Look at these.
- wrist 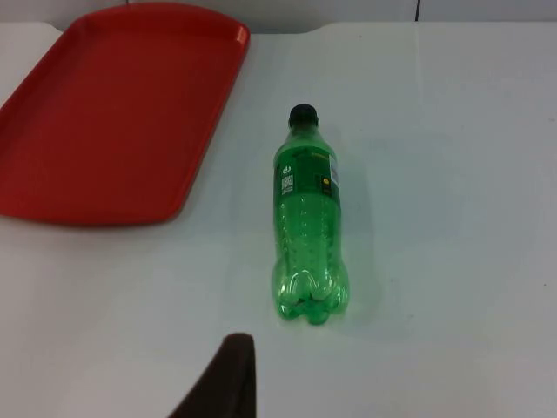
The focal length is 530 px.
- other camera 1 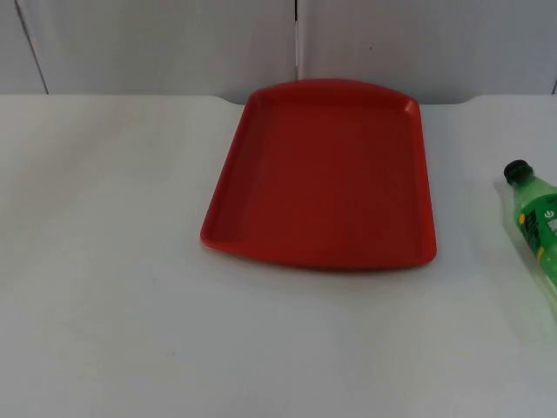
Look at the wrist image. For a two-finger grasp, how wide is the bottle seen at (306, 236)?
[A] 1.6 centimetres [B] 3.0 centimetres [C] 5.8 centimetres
C
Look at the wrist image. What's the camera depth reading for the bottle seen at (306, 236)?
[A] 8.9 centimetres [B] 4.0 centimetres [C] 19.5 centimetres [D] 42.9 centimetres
D
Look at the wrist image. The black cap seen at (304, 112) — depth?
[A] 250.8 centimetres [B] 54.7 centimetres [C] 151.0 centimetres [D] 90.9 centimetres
B
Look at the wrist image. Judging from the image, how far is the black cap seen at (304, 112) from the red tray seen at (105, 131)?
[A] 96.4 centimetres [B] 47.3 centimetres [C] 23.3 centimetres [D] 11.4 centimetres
C
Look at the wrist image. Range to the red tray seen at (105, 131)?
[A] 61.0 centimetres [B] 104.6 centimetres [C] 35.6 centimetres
A
